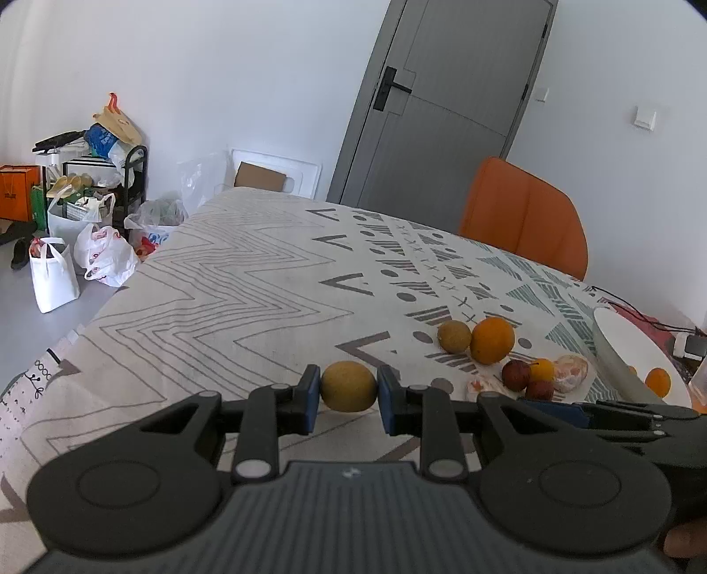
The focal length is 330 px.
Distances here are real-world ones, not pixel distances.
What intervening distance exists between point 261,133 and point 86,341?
5.057 feet

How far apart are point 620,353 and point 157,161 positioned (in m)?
1.91

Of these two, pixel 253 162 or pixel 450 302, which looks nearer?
pixel 450 302

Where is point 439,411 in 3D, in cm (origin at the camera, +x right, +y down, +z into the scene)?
(2.5, 3.3, 8.6)

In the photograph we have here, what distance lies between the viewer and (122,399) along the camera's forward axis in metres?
0.13

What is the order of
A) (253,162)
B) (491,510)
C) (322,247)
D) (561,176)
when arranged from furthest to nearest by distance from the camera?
(253,162) → (561,176) → (322,247) → (491,510)

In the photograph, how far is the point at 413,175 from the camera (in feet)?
5.33

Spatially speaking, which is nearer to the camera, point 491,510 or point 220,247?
point 491,510

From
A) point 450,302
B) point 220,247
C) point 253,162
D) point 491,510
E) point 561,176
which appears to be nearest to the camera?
point 491,510

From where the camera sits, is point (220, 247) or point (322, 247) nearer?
point (220, 247)

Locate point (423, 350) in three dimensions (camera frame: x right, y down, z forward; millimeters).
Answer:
(53, 41, 235)

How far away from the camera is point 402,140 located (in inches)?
59.67

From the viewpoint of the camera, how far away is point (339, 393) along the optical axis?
131 millimetres

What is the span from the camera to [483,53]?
4.144 ft

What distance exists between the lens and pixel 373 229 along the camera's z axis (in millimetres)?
421

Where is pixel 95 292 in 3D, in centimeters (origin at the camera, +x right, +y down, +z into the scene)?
(-106.7, -1.1, 106.9)

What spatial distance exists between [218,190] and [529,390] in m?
1.45

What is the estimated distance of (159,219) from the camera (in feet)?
4.29

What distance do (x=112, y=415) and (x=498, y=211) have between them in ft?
2.70

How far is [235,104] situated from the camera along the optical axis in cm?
132.4

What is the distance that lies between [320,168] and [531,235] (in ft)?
3.58

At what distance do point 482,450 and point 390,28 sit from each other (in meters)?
1.72

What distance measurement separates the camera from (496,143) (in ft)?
5.11
